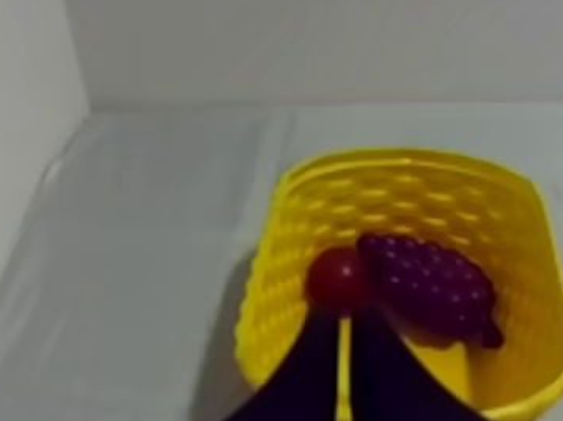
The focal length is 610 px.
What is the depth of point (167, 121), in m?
0.736
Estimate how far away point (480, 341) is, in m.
0.434
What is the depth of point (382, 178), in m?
0.469
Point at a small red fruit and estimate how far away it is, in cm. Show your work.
Location: (335, 270)
Opposite edges: (307, 278), (365, 278)
Size in pixels = 365 − 307 = 58 px
Actual size ≈ 4.4 cm
Distance from the camera = focal length × actual size / size in pixels = 610 × 4.4 / 58 = 46.3 cm
